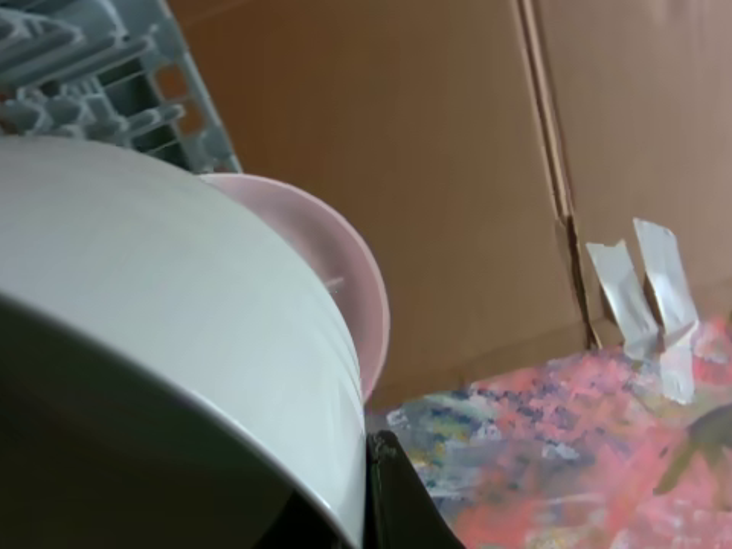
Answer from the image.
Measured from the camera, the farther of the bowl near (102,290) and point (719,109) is point (719,109).
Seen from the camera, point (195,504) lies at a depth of 121 millimetres.
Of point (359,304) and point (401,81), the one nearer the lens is point (359,304).
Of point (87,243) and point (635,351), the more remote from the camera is point (635,351).
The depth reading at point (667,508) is 881 millimetres.
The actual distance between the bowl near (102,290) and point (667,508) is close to 1084 millimetres.
